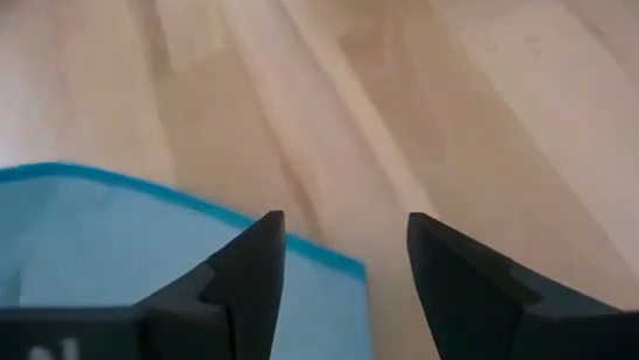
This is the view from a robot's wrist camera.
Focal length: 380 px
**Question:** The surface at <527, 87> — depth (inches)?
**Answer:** approximately 5.8 inches

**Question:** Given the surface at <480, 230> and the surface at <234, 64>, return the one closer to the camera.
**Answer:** the surface at <480, 230>

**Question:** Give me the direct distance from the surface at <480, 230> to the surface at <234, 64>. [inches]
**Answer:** approximately 5.1 inches

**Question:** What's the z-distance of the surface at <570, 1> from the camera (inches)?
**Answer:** approximately 6.1 inches

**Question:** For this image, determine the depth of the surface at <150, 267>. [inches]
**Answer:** approximately 6.1 inches

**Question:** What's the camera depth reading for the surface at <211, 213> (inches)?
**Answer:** approximately 6.2 inches

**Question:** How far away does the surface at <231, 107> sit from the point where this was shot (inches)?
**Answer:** approximately 6.8 inches

